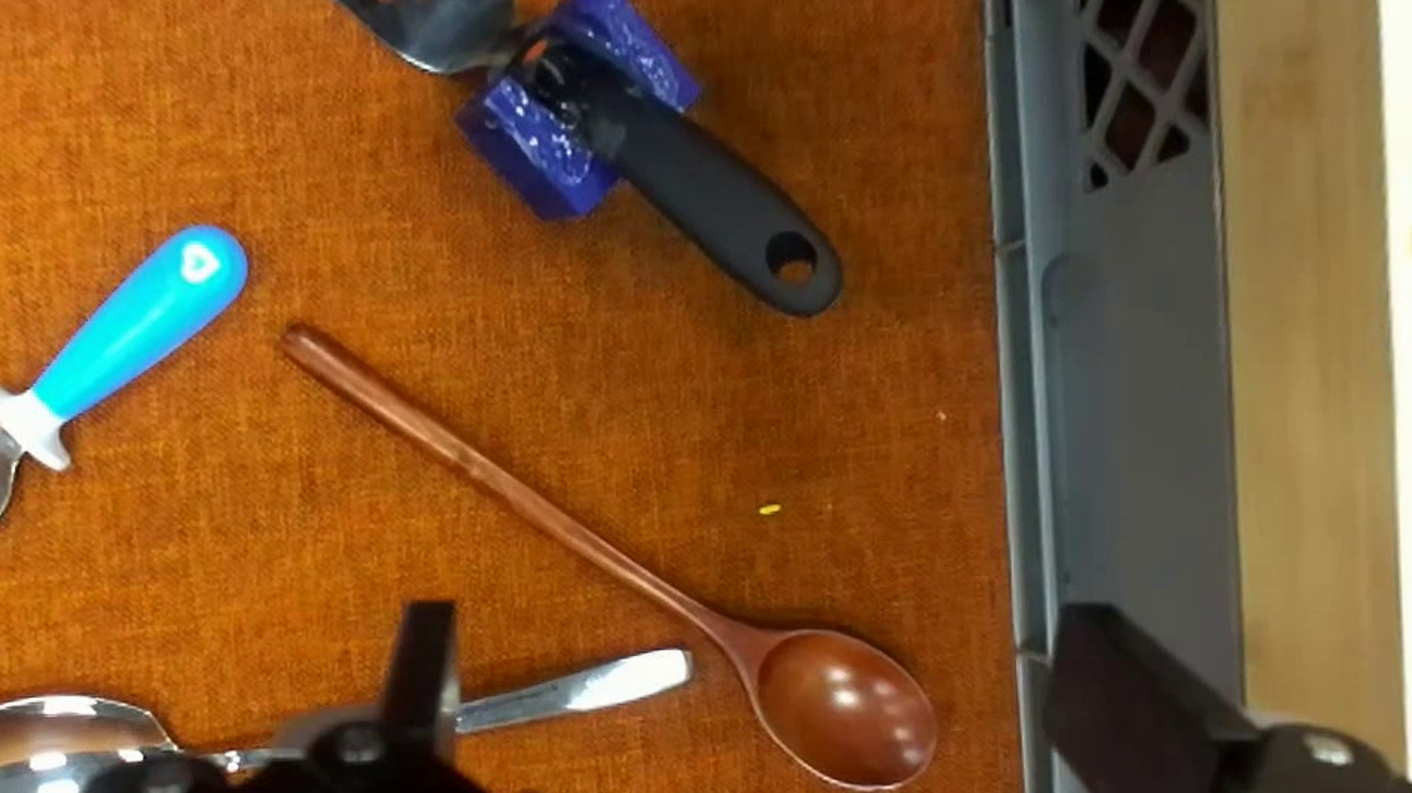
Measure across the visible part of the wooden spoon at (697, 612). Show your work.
True span ~ 23.2 cm
Endpoints: (282, 336), (926, 765)
Apparent span = sqrt((926 - 282)**2 + (765 - 336)**2) = 774 px
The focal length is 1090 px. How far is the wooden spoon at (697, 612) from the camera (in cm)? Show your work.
Distance = focal length * true span / apparent span = 1090 * 23.2 / 774 = 32.7 cm
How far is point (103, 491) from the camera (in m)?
0.324
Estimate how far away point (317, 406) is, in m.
0.328
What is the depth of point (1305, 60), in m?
0.215
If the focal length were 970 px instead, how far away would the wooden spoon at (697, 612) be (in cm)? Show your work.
Distance = focal length * true span / apparent span = 970 * 23.2 / 774 = 29.1 cm
